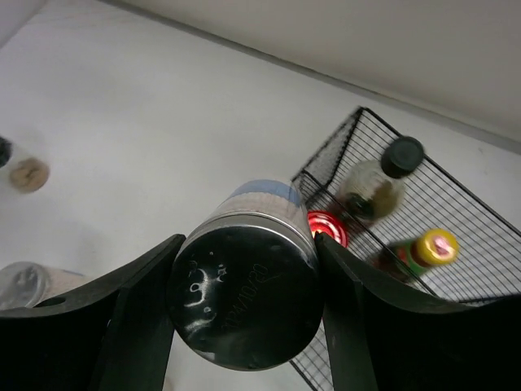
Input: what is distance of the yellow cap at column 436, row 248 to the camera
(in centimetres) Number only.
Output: 28.6
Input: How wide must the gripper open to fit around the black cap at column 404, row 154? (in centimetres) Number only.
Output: 3.5
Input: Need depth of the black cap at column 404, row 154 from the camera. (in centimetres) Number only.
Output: 25.4
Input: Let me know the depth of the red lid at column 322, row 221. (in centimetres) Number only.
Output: 35.2
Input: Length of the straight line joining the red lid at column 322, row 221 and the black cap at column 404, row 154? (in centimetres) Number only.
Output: 12.5
